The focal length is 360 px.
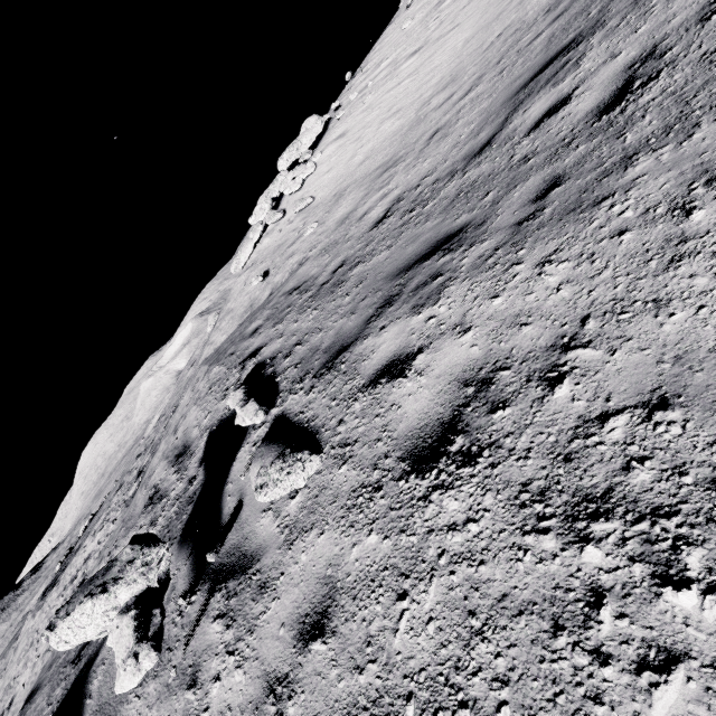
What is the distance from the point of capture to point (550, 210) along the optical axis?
3.19 m

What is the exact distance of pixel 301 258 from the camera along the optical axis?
9688mm

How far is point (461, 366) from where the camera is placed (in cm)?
277

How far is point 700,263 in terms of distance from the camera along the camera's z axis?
1948 mm

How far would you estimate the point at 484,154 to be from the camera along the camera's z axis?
5.43 m

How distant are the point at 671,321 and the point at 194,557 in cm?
454

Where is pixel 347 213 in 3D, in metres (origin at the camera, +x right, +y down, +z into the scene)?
(-0.28, -3.76, 9.29)

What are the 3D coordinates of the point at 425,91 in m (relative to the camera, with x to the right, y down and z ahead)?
(2.17, -8.57, 11.50)

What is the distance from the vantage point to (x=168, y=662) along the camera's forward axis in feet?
9.98

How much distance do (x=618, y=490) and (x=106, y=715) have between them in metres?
4.55

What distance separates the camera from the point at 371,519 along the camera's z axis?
2480 mm

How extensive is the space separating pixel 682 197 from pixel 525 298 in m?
1.07

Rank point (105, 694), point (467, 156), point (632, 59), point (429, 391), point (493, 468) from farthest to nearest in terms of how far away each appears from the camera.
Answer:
point (467, 156) → point (632, 59) → point (105, 694) → point (429, 391) → point (493, 468)

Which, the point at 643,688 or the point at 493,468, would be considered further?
the point at 493,468

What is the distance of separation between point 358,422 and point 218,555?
194cm

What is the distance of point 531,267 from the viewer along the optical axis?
2.86m

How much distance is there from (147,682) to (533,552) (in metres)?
3.51

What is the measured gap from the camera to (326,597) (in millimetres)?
2346

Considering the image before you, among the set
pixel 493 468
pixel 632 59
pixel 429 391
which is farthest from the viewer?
pixel 632 59

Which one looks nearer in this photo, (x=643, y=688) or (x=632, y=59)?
(x=643, y=688)

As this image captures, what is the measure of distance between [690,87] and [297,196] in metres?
13.3

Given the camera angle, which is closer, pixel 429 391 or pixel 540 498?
pixel 540 498

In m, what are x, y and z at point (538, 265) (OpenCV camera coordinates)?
(1.42, -0.73, 2.82)
